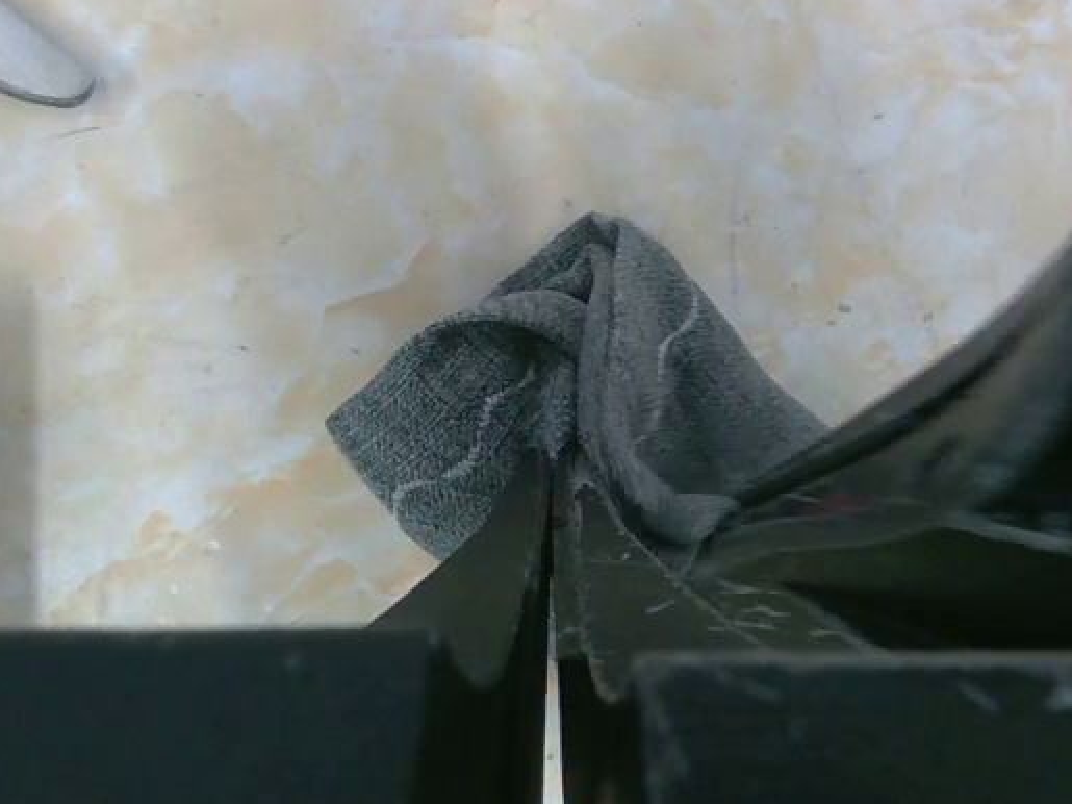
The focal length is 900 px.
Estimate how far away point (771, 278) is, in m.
0.212
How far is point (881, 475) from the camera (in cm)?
10.8
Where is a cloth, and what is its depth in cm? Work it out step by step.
Position in the image: (598, 361)
Edges: (429, 550), (711, 304)
Size in pixels = √((711 - 429)² + (550 - 304)²) = 374 px
True size ≈ 6.9 cm
Depth = focal length × true size / size in pixels = 900 × 6.9 / 374 = 16.6 cm
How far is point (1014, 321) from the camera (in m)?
0.101
